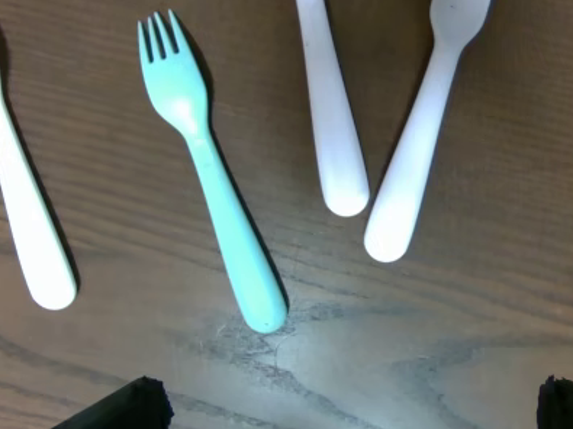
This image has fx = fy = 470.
**Question:** Which way must the camera pan, left or right, for the white handle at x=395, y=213 to leave the frame without ever passing the middle?
**Answer:** left

**Question:** Would rotating the camera to the left push the white handle further from the centre of view?
**Answer:** yes

